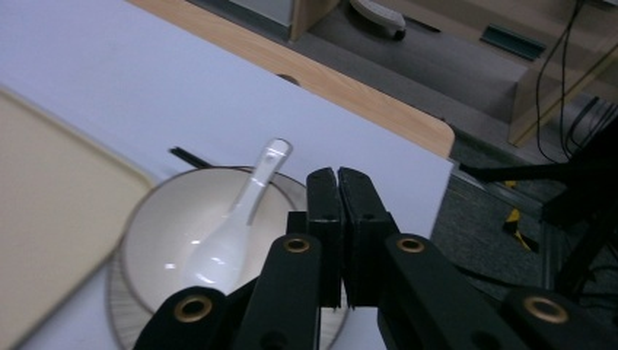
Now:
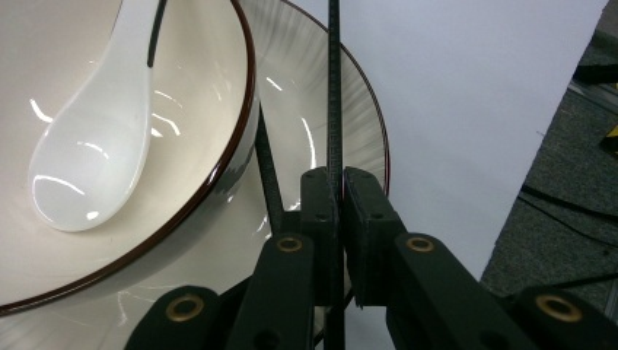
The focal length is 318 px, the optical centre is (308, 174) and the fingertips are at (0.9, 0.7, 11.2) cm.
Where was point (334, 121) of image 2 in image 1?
[325, 241]
